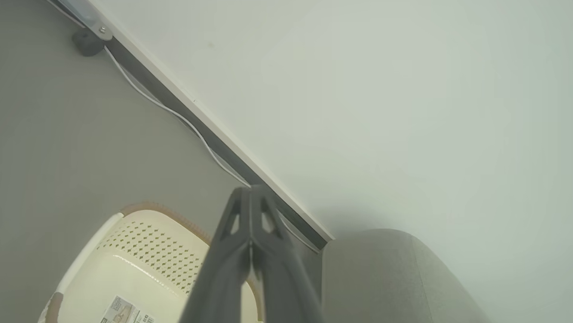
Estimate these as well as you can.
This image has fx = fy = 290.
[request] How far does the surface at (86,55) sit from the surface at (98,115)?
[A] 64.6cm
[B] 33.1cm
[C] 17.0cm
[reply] [C] 17.0cm
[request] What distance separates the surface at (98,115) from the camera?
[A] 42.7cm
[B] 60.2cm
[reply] [B] 60.2cm
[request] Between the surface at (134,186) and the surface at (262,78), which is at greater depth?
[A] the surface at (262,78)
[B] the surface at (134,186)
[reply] [A] the surface at (262,78)
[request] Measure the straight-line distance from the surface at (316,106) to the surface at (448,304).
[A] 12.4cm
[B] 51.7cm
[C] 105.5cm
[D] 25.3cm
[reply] [B] 51.7cm
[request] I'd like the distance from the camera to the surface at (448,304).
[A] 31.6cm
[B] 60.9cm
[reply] [B] 60.9cm
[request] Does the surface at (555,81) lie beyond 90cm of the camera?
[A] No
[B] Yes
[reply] [A] No
